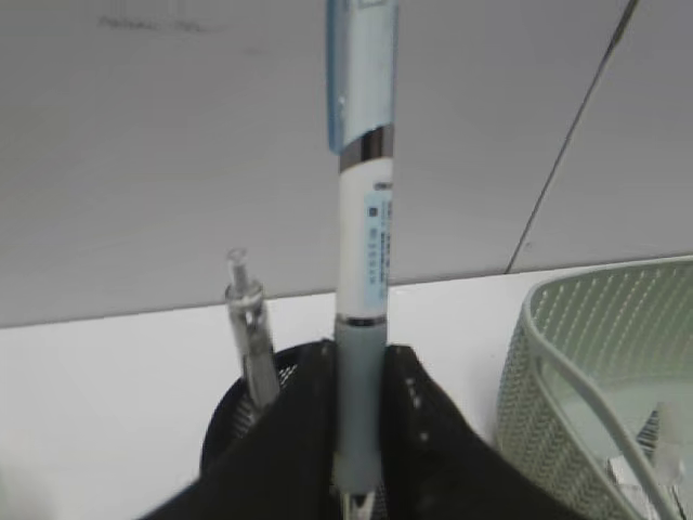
Query: How far is the holder @ 230,406 from me, looking through this camera?
Result: 15.6 centimetres, roughly.
Query: How far is the spot at pixel 406,267 from me, looking through this camera?
Result: 36.2 centimetres, roughly.
Query: How far is the spot at pixel 236,128 from me, looking through this camera?
Result: 26.1 centimetres, roughly.
Query: How far is the spot at pixel 219,315 from me, looking through this camera?
Result: 31.2 centimetres, roughly.
